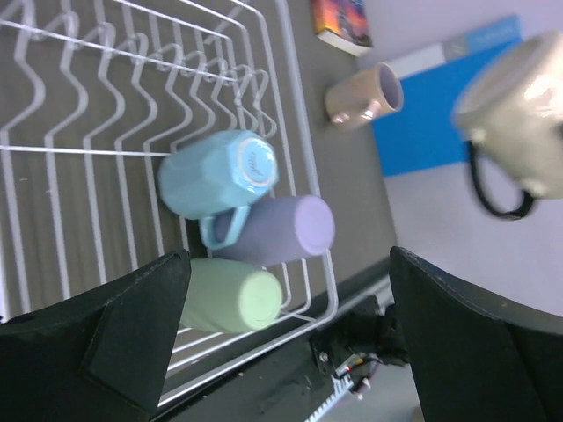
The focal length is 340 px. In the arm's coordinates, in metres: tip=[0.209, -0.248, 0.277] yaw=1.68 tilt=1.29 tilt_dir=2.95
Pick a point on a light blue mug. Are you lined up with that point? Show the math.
Light blue mug: pixel (222, 173)
Where the gripper would land if it went straight down: (94, 285)
Gap right in the picture ≈ 0.055 m
Gap up in the picture ≈ 0.095 m
Picture right, in the arm's axes = (cos(yaw), sin(yaw)) = (cos(1.68), sin(1.68)) = (-0.109, 0.994)
Picture up, in the arm's axes = (-sin(yaw), cos(yaw)) = (-0.994, -0.109)
Move = gap right * picture right + gap up * picture up = 0.055 * (-0.109, 0.994) + 0.095 * (-0.994, -0.109) = (-0.100, 0.044) m
Goal = tip + move = (0.209, -0.248) + (-0.100, 0.044) = (0.109, -0.204) m
Length of the move = sqrt((-0.100)^2 + 0.044^2) = 0.109 m
Lined up (within 0.02 m)? 0.109 >= 0.02, so no
